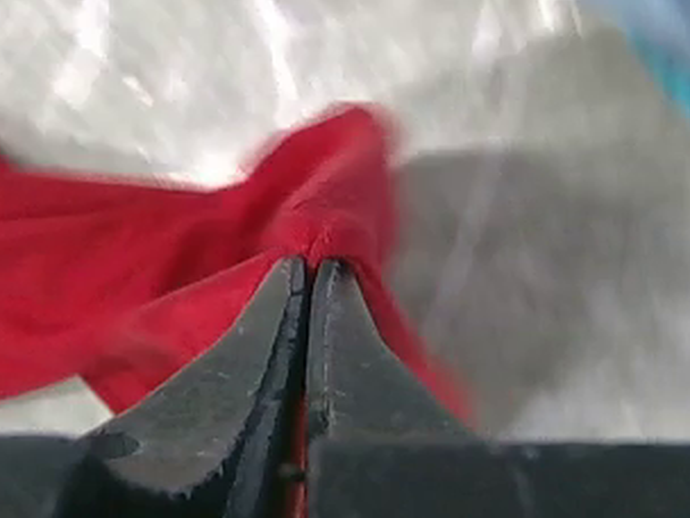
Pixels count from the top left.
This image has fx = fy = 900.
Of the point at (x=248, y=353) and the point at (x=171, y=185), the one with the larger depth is the point at (x=171, y=185).
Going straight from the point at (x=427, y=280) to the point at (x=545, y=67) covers 12 centimeters.
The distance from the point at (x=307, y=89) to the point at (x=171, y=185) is 9 centimeters.
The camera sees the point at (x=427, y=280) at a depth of 44 centimeters.
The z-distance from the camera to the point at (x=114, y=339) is 47 centimeters.
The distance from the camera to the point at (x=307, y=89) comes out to 46 centimeters.
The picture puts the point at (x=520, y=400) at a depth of 42 centimeters.
